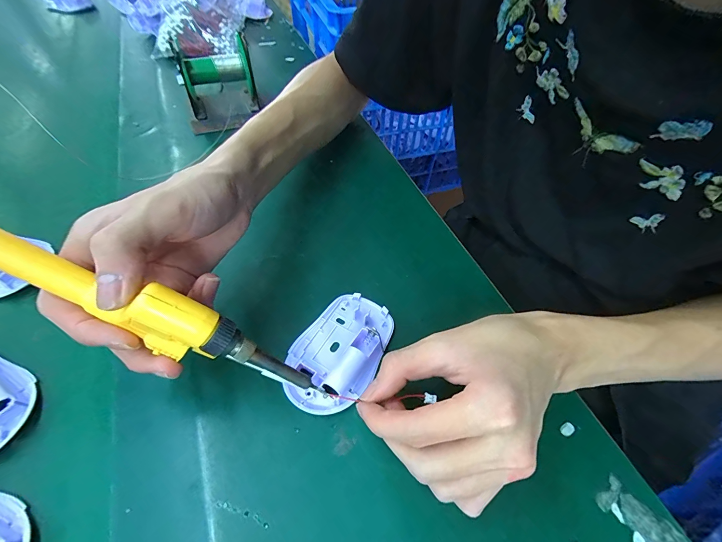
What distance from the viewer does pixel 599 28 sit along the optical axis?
19.0 centimetres

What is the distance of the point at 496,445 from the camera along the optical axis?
0.158 meters

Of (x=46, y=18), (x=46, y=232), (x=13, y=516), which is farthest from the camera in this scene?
(x=46, y=232)

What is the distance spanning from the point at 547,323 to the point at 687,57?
0.157 m

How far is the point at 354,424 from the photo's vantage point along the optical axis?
217mm

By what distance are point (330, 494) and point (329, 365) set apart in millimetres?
78

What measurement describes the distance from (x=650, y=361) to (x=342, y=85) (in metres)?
0.359

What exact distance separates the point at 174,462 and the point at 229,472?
0.033 meters

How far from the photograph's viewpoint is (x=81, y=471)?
203 mm

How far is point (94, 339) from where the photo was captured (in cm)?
15.7

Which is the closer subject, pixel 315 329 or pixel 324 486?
pixel 324 486

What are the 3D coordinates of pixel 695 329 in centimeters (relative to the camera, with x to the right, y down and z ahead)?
(22.5, 3.9, 21.8)

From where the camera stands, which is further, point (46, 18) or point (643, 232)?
point (46, 18)

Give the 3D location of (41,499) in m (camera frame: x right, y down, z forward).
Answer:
(-0.188, 0.134, 0.191)

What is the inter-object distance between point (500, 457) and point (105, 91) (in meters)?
0.865

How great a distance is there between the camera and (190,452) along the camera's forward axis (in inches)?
7.92

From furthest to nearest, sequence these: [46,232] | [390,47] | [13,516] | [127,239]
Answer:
[46,232], [390,47], [13,516], [127,239]

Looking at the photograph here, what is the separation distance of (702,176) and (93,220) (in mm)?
348

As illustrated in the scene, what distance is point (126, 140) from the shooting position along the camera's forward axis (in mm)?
386

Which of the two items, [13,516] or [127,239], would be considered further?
[13,516]

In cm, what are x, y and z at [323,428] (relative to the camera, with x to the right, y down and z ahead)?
(-2.5, 10.4, 21.5)

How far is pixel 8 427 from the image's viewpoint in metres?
0.206

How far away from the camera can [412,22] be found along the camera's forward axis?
294 millimetres
